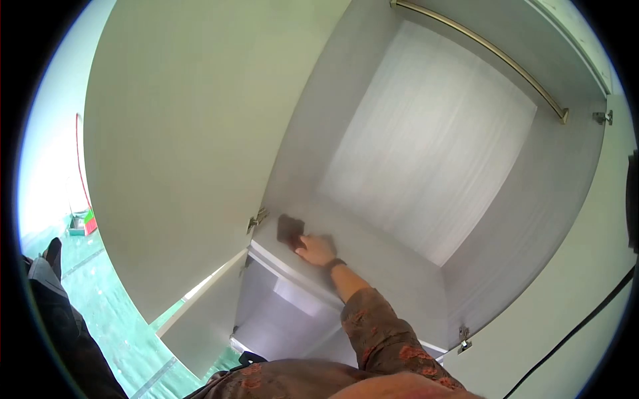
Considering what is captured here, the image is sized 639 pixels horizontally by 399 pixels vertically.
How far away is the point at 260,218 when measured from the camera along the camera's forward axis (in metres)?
0.57

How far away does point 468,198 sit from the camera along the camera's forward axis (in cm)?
82.0

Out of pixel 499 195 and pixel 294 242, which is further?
pixel 499 195

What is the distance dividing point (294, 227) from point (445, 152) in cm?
72.4

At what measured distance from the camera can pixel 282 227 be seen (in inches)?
27.81

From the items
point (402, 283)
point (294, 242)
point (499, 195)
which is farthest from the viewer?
point (402, 283)

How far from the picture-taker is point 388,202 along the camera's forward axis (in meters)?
0.96

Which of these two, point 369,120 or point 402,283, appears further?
point 402,283

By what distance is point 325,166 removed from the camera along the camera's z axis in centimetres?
100.4

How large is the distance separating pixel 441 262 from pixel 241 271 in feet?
3.15

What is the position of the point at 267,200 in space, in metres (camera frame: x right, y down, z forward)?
(-0.324, -0.009, 1.019)

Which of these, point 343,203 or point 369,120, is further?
point 343,203

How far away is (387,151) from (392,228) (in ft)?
1.25

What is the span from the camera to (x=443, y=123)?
76.3cm

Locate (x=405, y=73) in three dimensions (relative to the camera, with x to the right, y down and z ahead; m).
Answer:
(0.343, -0.585, 0.748)

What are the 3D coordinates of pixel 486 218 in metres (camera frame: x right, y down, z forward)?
(0.790, 0.080, 0.813)

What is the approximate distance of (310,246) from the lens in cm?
62.3

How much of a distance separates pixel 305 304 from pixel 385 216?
1055 mm

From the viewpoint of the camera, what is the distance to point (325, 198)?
1.03m

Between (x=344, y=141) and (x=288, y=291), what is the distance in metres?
1.24

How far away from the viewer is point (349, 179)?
39.26 inches

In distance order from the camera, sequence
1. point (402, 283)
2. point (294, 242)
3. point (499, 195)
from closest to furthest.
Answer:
point (294, 242) → point (499, 195) → point (402, 283)

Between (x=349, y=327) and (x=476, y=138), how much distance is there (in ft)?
2.99
